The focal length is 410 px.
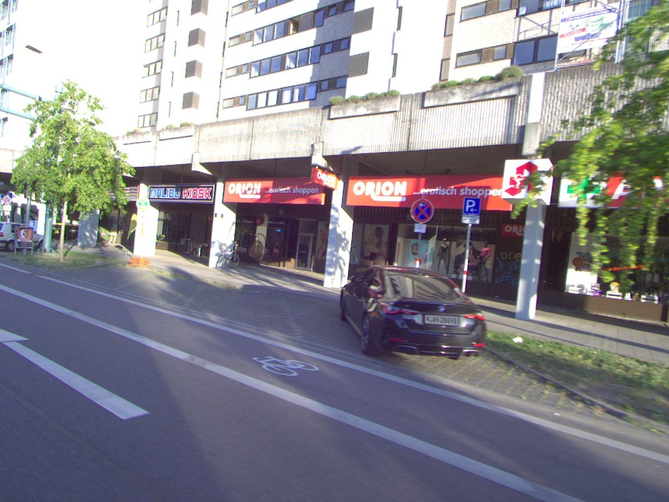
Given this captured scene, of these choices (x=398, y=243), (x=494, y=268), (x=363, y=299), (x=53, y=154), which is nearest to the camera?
(x=363, y=299)

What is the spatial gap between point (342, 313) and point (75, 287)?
25.5 ft

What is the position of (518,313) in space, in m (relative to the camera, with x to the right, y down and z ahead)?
(5.58, 1.85, 12.78)

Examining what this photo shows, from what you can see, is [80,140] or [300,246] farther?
[300,246]

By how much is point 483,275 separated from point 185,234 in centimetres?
2593

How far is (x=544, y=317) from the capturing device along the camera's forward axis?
45.5 feet

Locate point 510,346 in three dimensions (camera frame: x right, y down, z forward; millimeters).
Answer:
(3681, 1927, 8768)

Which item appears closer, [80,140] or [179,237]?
[80,140]

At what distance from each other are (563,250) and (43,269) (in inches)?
797

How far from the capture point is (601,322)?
551 inches

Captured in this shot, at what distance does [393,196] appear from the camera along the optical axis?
50.3 ft

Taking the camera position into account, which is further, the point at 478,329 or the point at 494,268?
the point at 494,268

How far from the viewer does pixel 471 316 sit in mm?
6266

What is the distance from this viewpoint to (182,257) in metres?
26.3

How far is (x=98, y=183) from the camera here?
15785mm

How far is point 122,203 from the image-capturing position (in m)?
16.8

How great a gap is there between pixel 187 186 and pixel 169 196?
68.0 inches

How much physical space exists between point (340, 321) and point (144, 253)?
63.3 ft

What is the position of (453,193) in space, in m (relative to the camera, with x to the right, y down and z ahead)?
(3.98, -1.86, 14.11)

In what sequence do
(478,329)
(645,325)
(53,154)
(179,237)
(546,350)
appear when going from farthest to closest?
(179,237) > (53,154) > (645,325) > (546,350) > (478,329)

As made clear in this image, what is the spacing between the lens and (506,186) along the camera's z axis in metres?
11.5

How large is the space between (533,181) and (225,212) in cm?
1681

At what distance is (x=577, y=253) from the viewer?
56.5 feet
